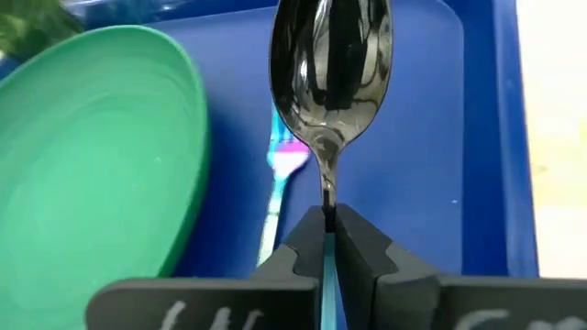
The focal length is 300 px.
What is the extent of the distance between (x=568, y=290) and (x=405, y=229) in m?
0.109

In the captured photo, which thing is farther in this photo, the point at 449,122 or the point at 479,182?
the point at 449,122

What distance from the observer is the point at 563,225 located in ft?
0.409

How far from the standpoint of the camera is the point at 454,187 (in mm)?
142

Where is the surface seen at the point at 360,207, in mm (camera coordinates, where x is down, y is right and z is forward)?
(21, 34, 152)

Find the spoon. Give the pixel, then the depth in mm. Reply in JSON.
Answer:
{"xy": [330, 64], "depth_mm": 100}

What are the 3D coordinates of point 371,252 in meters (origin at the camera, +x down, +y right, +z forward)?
(0.020, 0.018, 0.070)

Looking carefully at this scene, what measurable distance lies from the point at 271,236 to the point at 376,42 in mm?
104

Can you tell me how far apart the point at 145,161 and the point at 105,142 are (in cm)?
5.0

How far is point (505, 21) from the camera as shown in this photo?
0.472 feet

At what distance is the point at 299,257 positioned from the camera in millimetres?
67

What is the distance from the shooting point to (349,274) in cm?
7.5

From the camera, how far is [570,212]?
126 millimetres

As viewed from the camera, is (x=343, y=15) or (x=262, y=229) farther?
(x=262, y=229)

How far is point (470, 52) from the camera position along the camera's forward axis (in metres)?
0.163

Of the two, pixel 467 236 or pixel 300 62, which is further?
pixel 467 236

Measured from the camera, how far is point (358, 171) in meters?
0.160

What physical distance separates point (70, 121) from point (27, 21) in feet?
0.311
